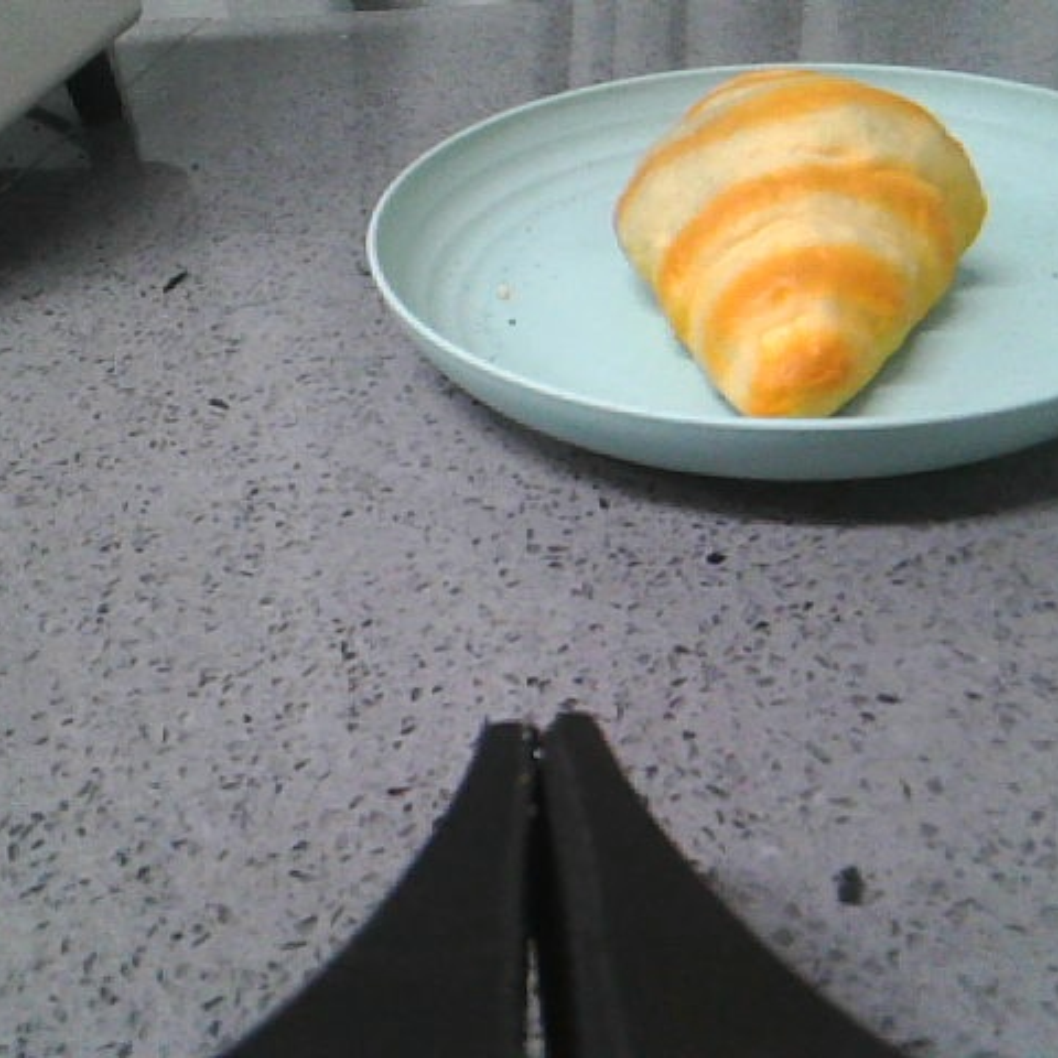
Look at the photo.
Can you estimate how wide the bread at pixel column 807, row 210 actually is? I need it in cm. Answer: Roughly 7.3 centimeters.
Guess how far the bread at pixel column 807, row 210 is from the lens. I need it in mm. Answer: About 227 millimeters from the camera.
